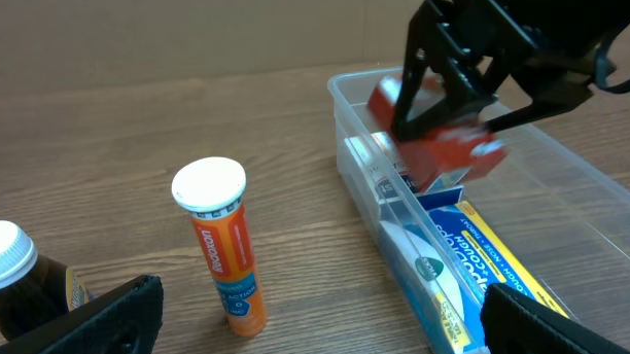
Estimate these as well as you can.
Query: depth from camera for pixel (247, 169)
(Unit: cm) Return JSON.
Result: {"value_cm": 38.0}
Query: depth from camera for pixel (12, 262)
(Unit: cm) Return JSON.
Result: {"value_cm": 16.3}
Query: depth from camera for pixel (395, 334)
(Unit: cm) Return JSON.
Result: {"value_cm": 23.3}
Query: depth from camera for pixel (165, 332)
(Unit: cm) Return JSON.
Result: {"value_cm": 23.9}
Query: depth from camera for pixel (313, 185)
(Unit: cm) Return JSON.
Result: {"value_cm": 35.6}
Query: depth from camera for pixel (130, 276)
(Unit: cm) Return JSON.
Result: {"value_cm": 27.5}
